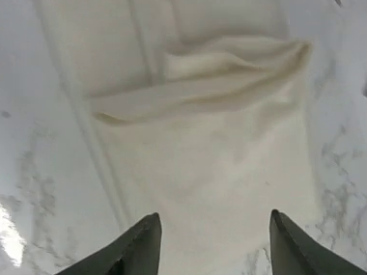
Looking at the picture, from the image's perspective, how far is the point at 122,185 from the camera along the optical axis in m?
0.302

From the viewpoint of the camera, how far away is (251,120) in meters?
0.301

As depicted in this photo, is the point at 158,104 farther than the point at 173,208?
No

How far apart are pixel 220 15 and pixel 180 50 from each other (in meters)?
0.044

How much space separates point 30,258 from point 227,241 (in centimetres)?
16.2

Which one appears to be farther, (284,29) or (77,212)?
(284,29)

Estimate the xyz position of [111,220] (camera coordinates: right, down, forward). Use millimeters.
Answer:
(-57, 66, 303)

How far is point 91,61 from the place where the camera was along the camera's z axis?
0.286 m

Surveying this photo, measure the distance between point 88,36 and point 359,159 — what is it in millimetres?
277

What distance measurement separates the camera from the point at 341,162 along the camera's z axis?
0.363 m

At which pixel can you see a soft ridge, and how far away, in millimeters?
(212, 77), 284 millimeters

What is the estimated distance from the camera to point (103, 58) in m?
0.288

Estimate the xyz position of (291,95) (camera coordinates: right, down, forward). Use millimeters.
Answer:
(87, -33, 304)

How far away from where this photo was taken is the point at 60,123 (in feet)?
0.932

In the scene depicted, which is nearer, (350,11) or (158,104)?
(158,104)

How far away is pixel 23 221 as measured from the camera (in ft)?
0.930

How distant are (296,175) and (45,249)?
0.738ft

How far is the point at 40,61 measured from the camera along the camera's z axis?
276 millimetres
